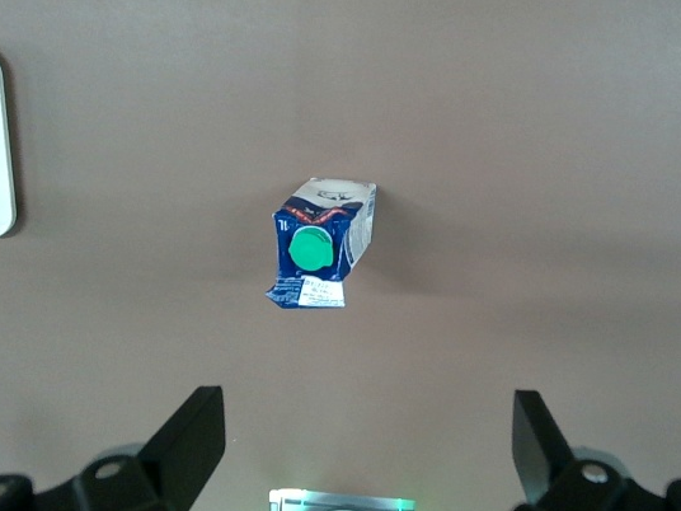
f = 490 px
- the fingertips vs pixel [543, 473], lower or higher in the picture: higher
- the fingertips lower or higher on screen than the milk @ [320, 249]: lower
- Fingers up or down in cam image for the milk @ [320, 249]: up
